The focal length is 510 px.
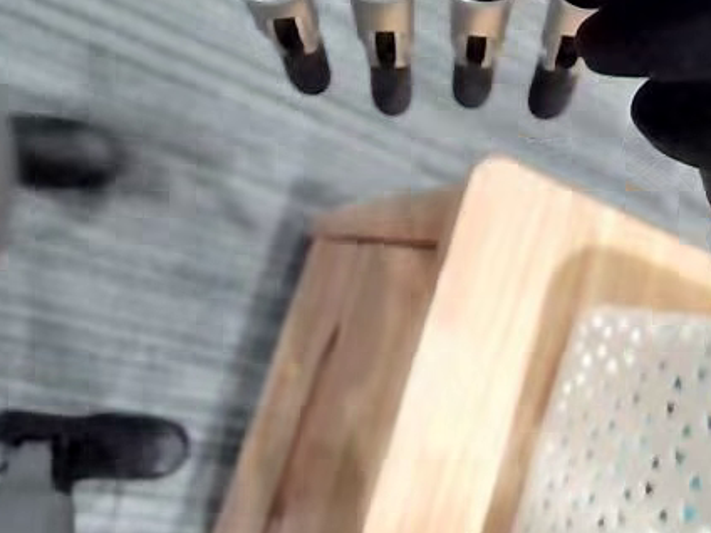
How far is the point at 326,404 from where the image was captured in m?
0.336

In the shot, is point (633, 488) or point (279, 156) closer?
point (633, 488)

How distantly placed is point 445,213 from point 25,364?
520 mm

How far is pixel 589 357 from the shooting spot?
21.5 centimetres

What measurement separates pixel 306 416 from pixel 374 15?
30.3 cm

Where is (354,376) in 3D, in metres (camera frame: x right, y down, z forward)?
(0.000, 0.063, 0.300)

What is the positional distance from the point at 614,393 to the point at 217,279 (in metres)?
0.497

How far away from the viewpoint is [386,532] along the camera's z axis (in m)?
0.213

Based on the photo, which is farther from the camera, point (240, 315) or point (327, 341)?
point (240, 315)

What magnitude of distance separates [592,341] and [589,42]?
182 mm

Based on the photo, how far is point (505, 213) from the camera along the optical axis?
0.217m

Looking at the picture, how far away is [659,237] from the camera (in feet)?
0.777

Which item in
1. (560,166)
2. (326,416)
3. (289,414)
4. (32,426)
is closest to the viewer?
(326,416)

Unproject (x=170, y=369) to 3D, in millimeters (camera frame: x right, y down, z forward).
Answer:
(-205, 114, 610)

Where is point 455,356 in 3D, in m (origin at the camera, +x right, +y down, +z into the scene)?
(0.043, 0.038, 0.215)

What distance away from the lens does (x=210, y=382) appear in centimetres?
62.1

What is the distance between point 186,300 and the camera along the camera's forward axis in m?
0.610

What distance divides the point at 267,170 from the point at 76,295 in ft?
0.790

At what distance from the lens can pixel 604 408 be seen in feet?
0.654

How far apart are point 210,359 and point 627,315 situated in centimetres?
51.0

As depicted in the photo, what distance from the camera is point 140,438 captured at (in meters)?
0.590

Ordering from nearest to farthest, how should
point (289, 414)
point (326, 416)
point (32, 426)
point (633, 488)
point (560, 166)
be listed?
point (633, 488) < point (326, 416) < point (289, 414) < point (32, 426) < point (560, 166)

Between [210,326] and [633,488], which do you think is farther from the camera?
[210,326]
